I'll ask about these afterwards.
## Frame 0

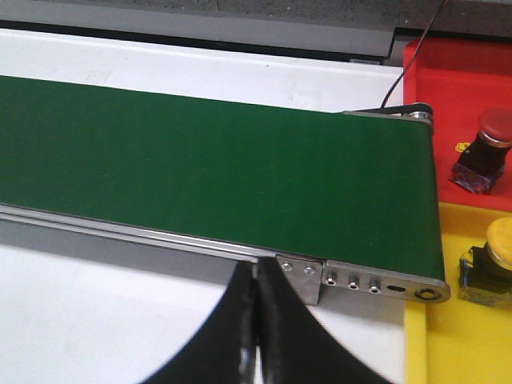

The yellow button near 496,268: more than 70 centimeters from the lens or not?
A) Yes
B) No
B
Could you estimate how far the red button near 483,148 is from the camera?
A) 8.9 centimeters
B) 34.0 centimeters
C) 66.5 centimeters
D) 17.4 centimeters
B
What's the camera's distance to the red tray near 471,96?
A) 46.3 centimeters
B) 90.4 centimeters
A
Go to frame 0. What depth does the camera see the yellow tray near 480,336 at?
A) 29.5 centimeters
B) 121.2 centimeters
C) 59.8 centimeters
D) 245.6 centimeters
A
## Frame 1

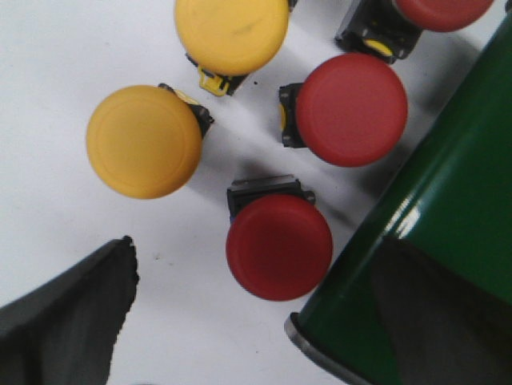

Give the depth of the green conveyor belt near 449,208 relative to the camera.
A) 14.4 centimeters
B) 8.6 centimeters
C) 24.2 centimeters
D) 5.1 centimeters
A
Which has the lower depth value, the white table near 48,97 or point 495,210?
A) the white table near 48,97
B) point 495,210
B
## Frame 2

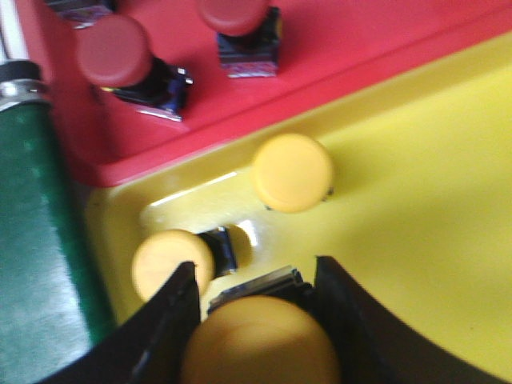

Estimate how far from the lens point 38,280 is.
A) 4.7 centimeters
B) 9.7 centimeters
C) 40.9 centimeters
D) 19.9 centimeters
D
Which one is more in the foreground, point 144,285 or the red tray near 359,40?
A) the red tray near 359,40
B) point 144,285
B
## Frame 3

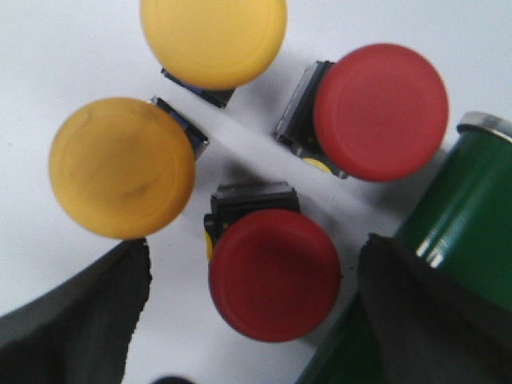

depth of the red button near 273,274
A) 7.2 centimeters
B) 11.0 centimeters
B
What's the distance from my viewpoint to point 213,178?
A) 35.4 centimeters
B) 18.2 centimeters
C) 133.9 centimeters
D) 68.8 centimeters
B
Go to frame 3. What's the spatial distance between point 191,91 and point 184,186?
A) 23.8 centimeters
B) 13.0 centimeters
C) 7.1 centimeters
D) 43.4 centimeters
C
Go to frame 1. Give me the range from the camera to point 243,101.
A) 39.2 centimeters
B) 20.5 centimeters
B
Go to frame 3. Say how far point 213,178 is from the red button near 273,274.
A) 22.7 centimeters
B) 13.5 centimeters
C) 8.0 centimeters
C
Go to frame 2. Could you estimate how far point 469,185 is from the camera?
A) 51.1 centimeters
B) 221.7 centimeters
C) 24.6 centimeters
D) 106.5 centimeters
C
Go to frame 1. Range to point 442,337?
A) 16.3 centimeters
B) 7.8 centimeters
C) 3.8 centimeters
B
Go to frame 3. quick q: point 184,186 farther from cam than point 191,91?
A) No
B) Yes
A
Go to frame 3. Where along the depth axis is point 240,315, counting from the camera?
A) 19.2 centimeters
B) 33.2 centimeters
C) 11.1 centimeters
C
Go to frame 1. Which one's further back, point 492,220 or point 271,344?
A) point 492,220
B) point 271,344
B
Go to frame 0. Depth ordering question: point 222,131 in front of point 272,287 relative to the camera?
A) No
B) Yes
A
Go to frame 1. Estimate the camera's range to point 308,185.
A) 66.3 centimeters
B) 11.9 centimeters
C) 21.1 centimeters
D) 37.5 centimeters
C
